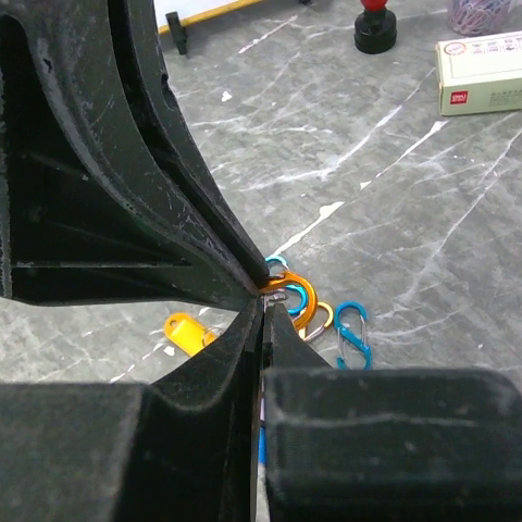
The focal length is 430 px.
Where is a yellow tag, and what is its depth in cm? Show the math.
Location: (184, 331)
Endpoints: (178, 346), (197, 320)
Size in the image = sqrt((197 - 178)^2 + (346 - 320)^2) = 32 px
Physical size: about 2.3 cm
Distance from the camera = focal length * physical size / size in the image = 430 * 2.3 / 32 = 30.9 cm
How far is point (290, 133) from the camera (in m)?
0.39
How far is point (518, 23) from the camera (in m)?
0.40
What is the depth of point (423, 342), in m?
0.28
